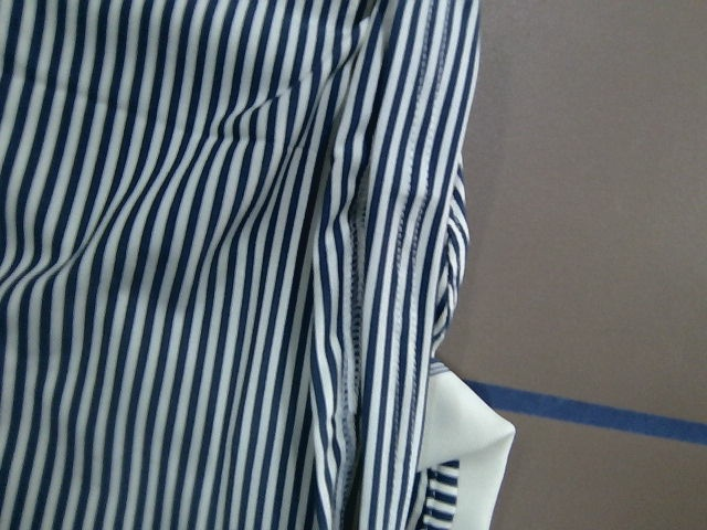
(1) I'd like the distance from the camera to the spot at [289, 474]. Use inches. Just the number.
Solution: 7.1
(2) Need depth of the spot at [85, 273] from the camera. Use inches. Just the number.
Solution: 6.5
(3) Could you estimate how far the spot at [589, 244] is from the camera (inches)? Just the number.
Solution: 8.4
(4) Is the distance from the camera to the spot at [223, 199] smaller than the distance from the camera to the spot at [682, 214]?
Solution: yep
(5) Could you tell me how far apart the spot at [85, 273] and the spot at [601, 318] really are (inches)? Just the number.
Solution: 7.9
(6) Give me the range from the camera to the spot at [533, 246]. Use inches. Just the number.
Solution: 8.1
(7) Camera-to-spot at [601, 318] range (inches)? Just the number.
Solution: 8.6
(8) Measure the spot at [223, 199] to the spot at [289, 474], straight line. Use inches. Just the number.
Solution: 3.9
